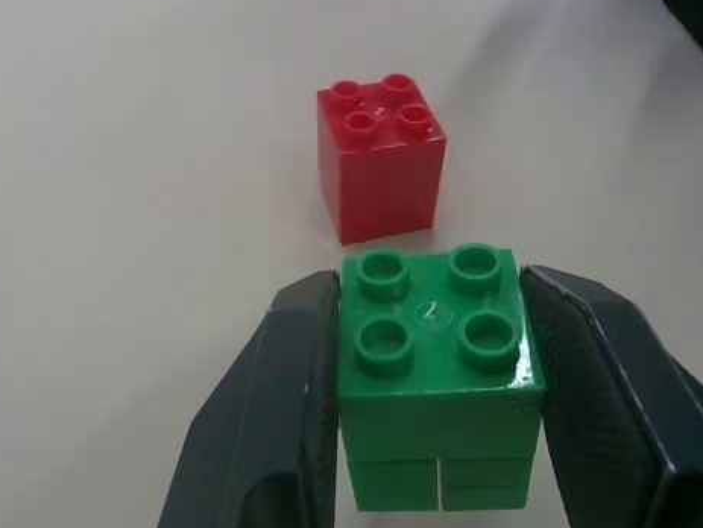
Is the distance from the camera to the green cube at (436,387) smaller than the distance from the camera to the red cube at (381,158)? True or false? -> true
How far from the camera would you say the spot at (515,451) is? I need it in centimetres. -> about 9.4 centimetres
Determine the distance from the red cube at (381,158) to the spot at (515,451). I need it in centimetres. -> about 9.4 centimetres
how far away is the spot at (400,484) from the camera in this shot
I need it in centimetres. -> about 10.1 centimetres
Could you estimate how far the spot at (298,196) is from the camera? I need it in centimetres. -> about 19.9 centimetres
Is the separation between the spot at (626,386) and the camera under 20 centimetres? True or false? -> true
